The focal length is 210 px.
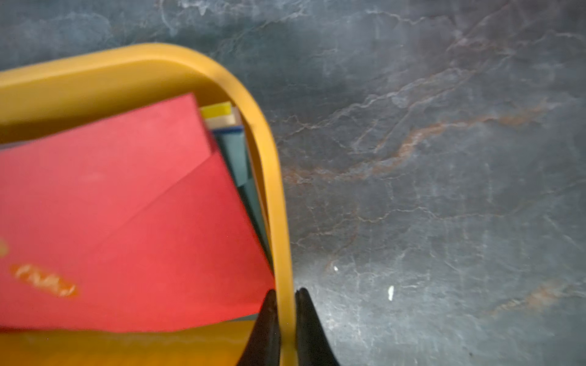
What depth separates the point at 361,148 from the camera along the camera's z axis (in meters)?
0.132

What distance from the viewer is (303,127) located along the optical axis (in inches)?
5.35

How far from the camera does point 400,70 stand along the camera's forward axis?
12.8 cm

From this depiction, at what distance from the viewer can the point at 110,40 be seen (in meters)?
0.150

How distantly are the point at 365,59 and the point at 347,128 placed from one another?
43 mm

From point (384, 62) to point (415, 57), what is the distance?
19mm

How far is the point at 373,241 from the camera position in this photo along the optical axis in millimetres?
132

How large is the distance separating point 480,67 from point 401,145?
0.062 meters

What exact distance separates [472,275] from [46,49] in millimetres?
335

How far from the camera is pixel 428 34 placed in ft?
0.413

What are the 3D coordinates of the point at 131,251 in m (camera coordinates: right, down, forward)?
(-0.067, 0.028, 0.088)

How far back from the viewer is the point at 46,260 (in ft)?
0.293

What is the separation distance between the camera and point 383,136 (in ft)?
0.427

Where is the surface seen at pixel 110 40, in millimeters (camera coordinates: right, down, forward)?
(-130, -97, 150)
